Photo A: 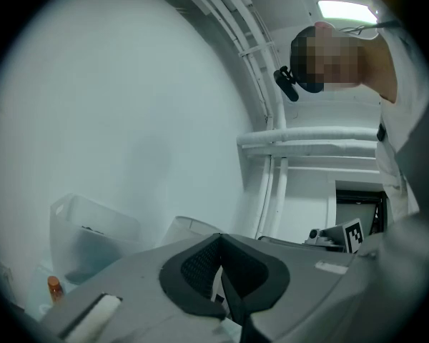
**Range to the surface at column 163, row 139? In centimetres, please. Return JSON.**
{"answer_cm": 59.2}

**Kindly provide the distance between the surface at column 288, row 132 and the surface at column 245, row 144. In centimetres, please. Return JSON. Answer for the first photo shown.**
{"answer_cm": 49.6}

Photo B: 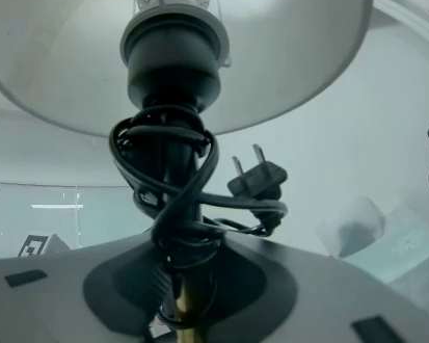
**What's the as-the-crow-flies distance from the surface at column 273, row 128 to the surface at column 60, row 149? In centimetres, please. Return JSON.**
{"answer_cm": 277.0}

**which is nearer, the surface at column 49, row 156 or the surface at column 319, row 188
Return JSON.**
{"answer": "surface at column 319, row 188"}

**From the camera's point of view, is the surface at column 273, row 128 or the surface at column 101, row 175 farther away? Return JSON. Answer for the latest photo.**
{"answer": "surface at column 101, row 175"}

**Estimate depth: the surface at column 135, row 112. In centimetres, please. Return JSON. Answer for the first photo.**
{"answer_cm": 45.4}

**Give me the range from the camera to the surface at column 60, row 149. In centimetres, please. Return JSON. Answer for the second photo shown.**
{"answer_cm": 163.0}

